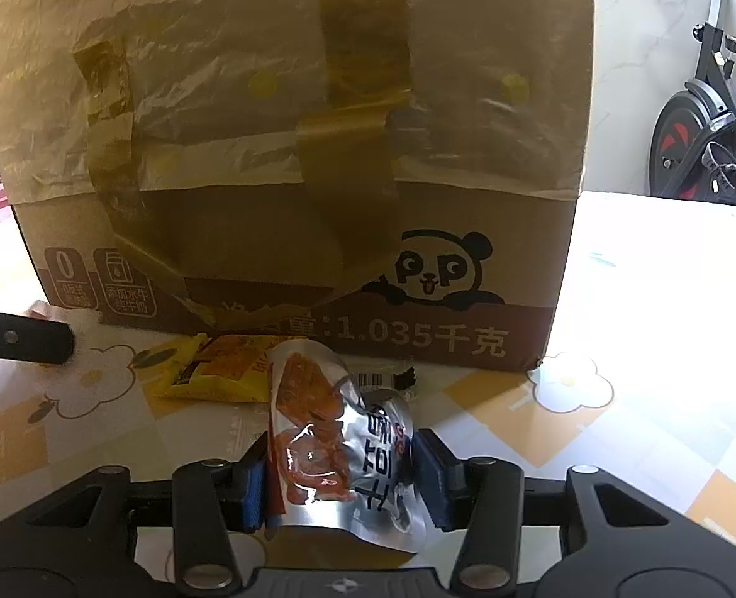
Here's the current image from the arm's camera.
(1) Is the surface at 27,109 in excess of 38 centimeters from the lens? (Y/N)
Solution: N
(2) Is the surface at 309,89 in excess of 7 centimeters from the lens? (Y/N)
Solution: Y
(3) Is the surface at 366,208 in excess of 7 centimeters from the lens? (Y/N)
Solution: Y
(4) Is the surface at 122,498 in excess of 10 centimeters from the lens? (Y/N)
Solution: N
(5) Is the surface at 643,82 in excess of 80 centimeters from the lens? (Y/N)
Solution: Y
